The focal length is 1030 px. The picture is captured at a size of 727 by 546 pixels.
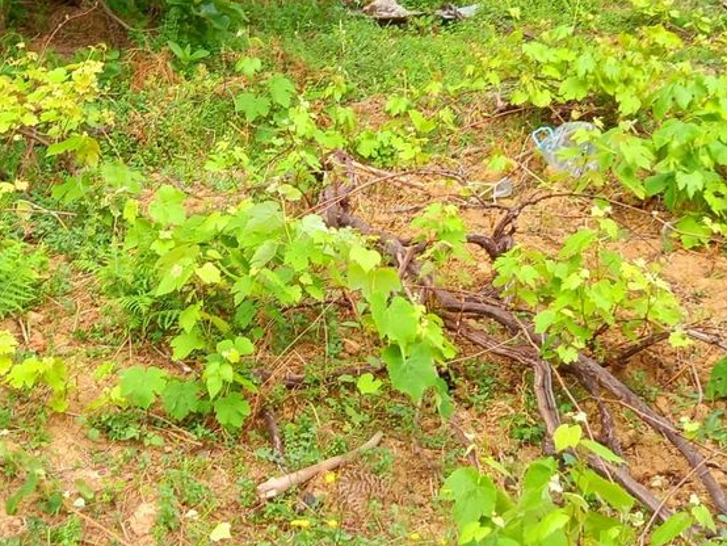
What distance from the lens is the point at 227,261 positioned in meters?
2.73

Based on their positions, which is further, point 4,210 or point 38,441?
point 4,210

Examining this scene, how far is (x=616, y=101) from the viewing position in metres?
4.23

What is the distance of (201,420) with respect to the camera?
270 centimetres

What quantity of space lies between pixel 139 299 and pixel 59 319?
291mm

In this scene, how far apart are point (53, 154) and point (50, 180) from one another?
28 cm

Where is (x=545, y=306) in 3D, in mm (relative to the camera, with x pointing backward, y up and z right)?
(-2922, -83, 479)

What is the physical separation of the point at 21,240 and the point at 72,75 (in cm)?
71

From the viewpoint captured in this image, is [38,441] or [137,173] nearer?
[38,441]

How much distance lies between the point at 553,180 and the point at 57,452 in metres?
1.95

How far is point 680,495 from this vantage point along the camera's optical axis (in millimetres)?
2680

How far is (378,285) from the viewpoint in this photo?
2.39 metres

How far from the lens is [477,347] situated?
9.74ft

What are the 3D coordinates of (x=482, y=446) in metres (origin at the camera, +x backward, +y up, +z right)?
(-2.70, -0.43, 0.28)

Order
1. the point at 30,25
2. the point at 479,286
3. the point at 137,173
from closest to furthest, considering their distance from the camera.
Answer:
1. the point at 479,286
2. the point at 137,173
3. the point at 30,25

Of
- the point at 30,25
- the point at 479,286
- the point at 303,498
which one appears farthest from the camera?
the point at 30,25

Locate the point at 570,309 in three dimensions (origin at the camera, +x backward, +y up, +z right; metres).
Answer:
(-2.76, -0.08, 0.51)

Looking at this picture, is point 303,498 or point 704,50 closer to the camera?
point 303,498

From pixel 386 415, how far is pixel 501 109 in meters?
2.11

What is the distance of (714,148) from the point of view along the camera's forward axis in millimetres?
3581

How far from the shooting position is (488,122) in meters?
4.44

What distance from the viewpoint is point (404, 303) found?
2.43 meters

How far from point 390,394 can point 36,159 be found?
5.69 ft
